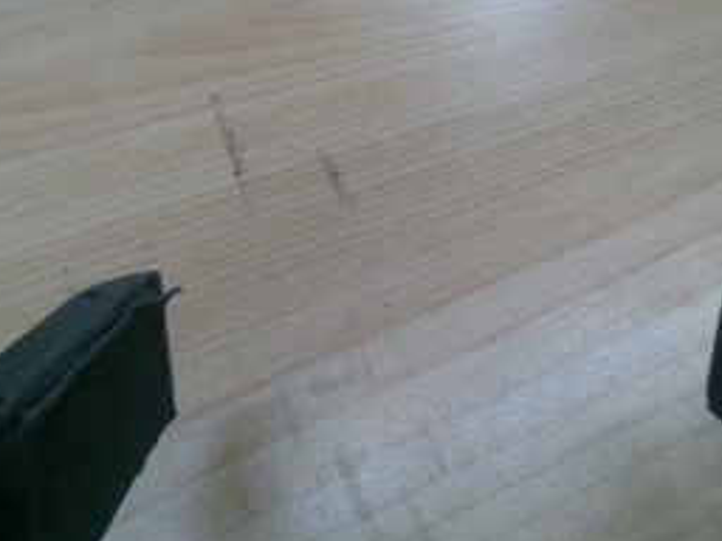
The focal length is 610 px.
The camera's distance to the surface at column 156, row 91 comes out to 16.4 centimetres.
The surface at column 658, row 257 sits 13.2 centimetres from the camera.
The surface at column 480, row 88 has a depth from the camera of 15.9 centimetres.
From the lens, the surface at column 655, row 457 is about 11.1 centimetres away.
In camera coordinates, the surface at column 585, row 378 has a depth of 11.9 centimetres.
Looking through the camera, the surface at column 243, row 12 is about 17.8 centimetres away.
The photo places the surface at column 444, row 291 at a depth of 13.1 centimetres.
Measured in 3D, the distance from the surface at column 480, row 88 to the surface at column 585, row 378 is 8.1 centimetres.
